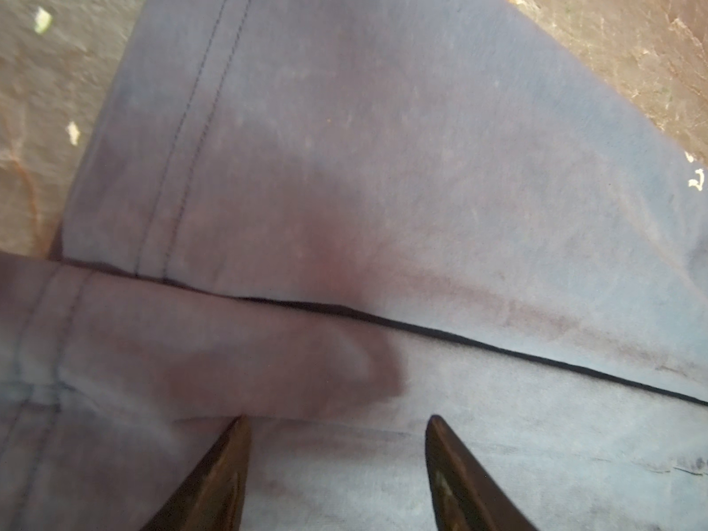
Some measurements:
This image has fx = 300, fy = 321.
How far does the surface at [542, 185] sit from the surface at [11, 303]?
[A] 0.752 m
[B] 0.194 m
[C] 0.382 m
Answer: [B] 0.194 m
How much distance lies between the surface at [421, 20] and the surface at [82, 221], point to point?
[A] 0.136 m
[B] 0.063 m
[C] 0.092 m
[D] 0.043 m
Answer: [A] 0.136 m
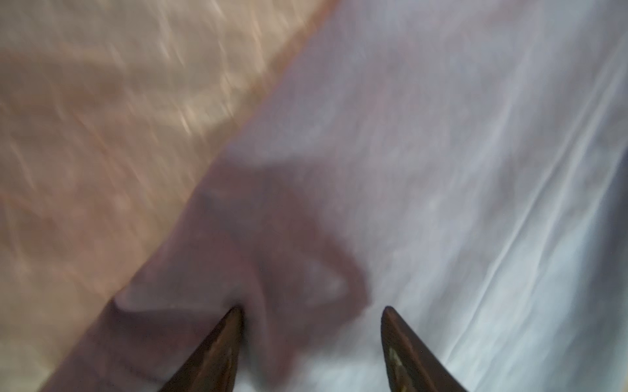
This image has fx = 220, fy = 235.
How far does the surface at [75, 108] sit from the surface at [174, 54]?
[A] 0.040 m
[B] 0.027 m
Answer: [A] 0.040 m
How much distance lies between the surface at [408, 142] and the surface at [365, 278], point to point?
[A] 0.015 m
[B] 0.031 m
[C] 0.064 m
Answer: [C] 0.064 m
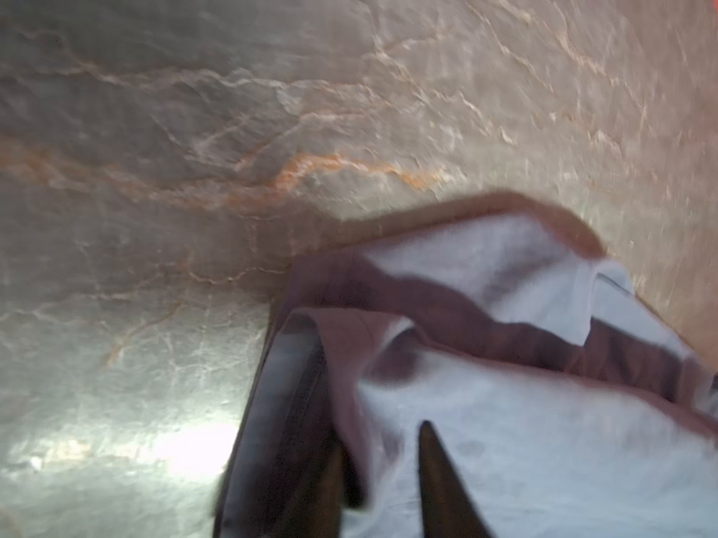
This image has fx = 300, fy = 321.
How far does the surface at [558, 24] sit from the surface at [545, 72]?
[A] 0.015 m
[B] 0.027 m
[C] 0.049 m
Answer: [B] 0.027 m
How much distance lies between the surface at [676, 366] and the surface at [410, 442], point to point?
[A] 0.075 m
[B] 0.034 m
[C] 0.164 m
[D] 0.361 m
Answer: [D] 0.361 m
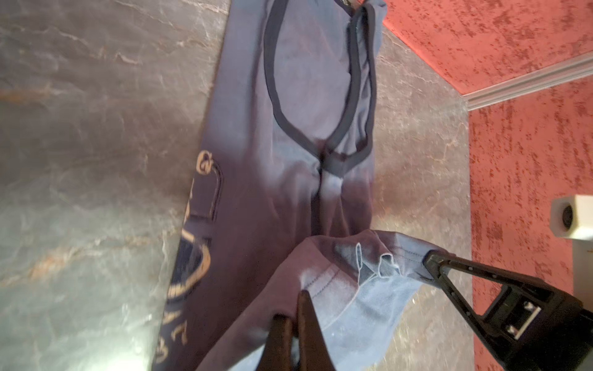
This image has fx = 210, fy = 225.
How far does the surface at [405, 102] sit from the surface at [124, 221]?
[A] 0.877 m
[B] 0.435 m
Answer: [B] 0.435 m
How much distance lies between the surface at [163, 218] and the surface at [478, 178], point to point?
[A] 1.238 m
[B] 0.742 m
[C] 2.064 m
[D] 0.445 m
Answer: [B] 0.742 m
